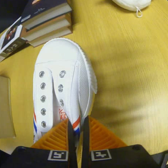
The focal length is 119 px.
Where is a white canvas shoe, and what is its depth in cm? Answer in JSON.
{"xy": [62, 82], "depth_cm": 13.8}
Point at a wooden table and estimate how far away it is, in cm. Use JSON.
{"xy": [152, 82], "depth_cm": 22.6}
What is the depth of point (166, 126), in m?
0.177
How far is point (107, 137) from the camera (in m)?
0.088
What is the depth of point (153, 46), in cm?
24.7
